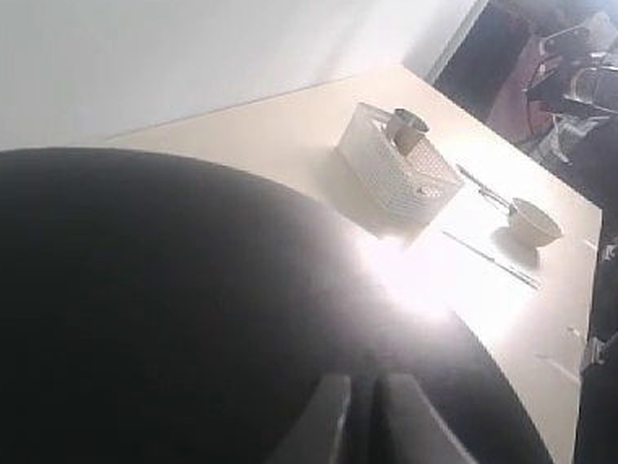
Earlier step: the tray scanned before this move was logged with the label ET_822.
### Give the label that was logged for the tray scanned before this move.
ET_822

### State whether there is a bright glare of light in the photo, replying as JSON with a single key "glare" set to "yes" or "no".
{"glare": "yes"}

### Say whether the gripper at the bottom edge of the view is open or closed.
Closed, or very nearly so

### Camera distance of the small bowl seen at (534, 221)? Tell me briefly.
Estimated at 137.1 centimeters.

### Looking from the camera, how much further away is point (305, 383) than point (321, 459)? Tell me briefly.
Depth difference is 6.6 centimeters.

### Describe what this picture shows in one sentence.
A pale table against a light wall holds a white basket with a metallic cup in it, a small bowl and some thin utensils, while a large dark rounded shape fills much of the foreground.

### Point (435, 116) or the white basket seen at (396, 159), which one's closer? Answer in a sentence.
It looks like the white basket seen at (396, 159) is nearer.

### camera to point (451, 21) distance pls
Tell me briefly.
That's 200.7 centimeters.

